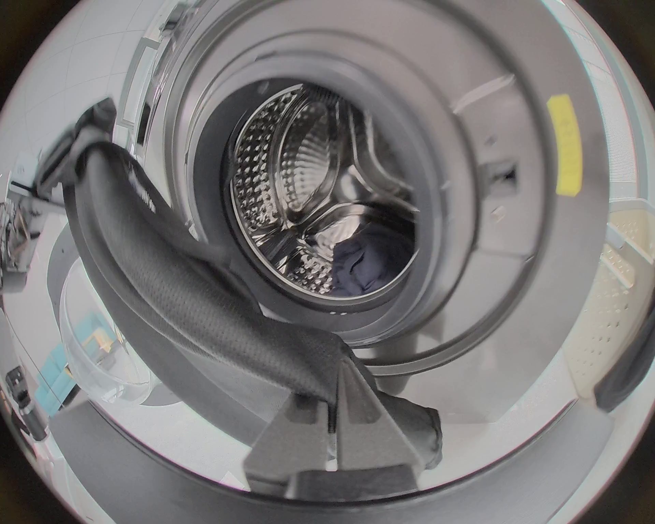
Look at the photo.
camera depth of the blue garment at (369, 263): 299 millimeters
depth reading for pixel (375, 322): 181 millimeters
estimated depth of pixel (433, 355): 164 millimeters
